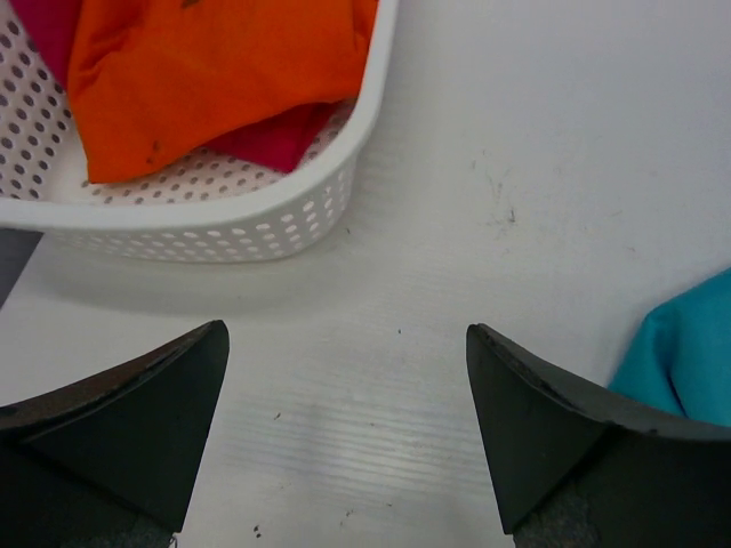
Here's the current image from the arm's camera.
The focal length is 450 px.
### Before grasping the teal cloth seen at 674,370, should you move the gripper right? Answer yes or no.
Yes.

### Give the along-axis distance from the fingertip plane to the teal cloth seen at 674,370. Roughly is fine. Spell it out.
Fourteen millimetres.

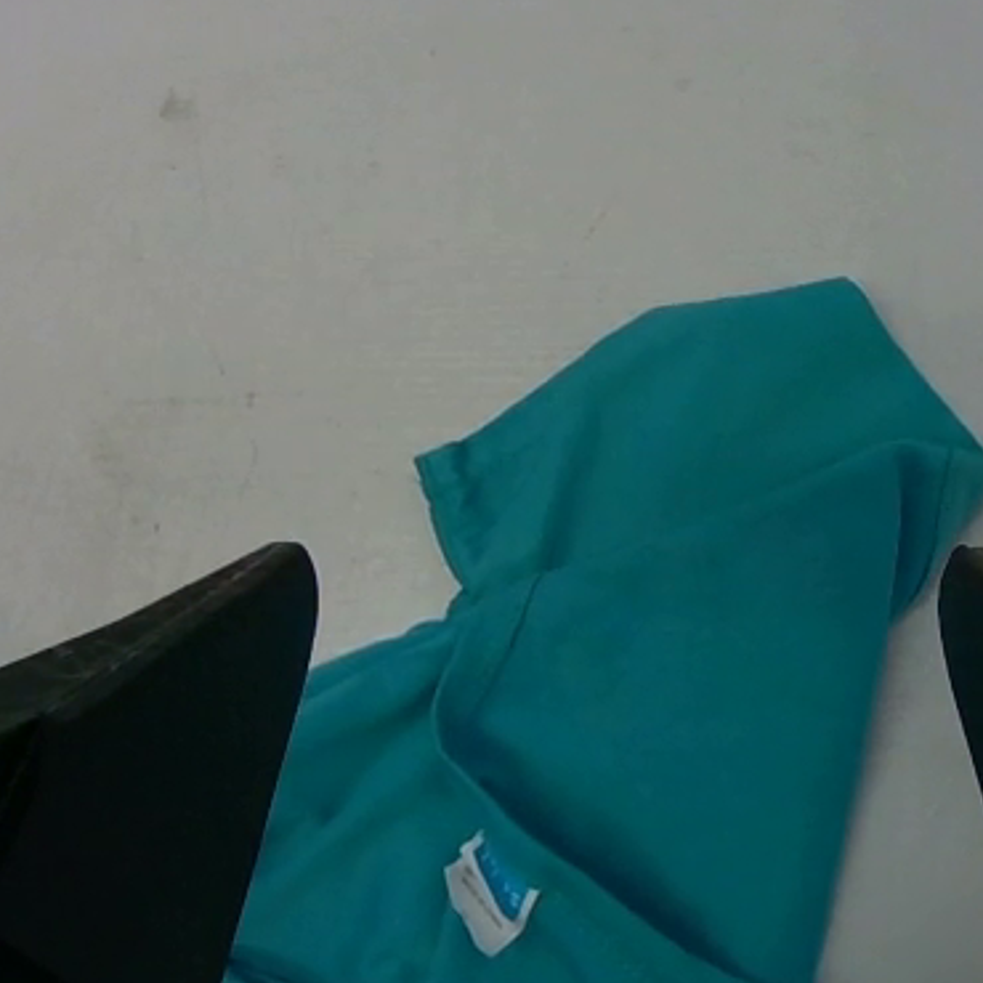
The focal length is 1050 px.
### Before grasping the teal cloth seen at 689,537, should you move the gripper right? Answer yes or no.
Yes.

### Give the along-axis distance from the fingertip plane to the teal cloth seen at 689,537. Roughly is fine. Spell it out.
Ninety millimetres.

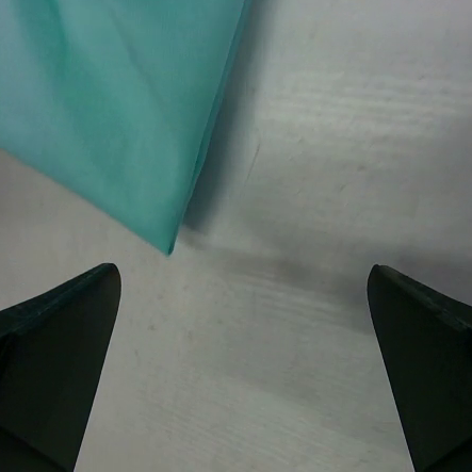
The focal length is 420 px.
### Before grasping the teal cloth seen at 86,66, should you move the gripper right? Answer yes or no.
No.

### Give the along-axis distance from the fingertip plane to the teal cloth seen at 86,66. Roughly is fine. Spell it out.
One hundred seven millimetres.

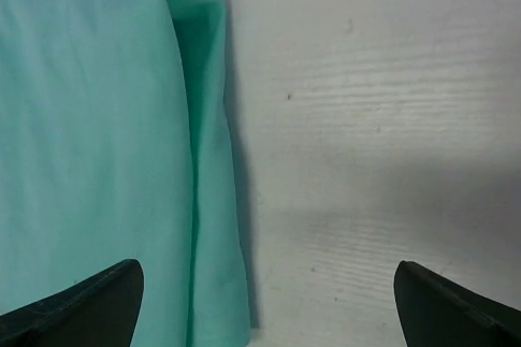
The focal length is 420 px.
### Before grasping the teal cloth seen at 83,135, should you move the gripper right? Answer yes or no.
No.

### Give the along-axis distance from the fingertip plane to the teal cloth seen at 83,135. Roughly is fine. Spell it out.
One hundred four millimetres.

